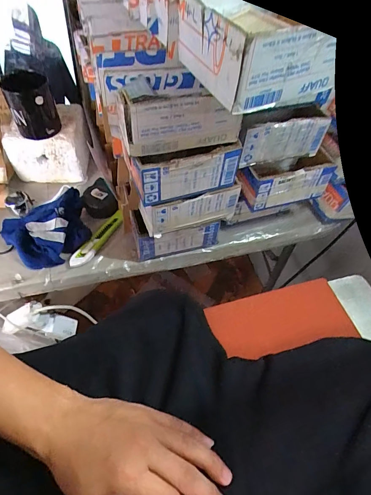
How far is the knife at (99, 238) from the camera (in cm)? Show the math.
Opposite edges: (122, 216), (71, 267)
True size parallel to the image plane: about 13.9 cm
Size in the image = sqrt((122 - 71)^2 + (267 - 216)^2) = 72 px
Focal length: about 320 px
Distance = focal length * true size / size in the image = 320 * 13.9 / 72 = 61.8 cm
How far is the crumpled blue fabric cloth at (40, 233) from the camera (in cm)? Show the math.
Opposite edges: (3, 239), (81, 197)
True size parallel to the image plane: about 16.5 cm
Size in the image = sqrt((81 - 3)^2 + (239 - 197)^2) = 89 px
Distance = focal length * true size / size in the image = 320 * 16.5 / 89 = 59.3 cm
